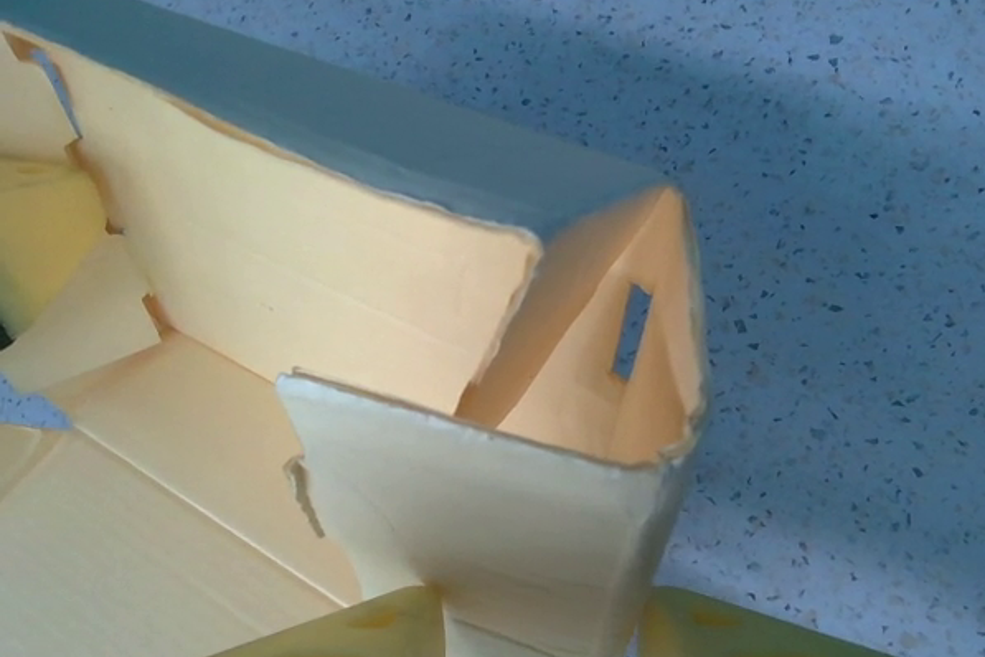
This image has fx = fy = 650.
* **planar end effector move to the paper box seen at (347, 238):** 3.9 cm to the left, then 4.0 cm up
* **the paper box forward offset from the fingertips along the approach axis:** 6.1 cm
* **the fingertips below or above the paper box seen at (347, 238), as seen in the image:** below
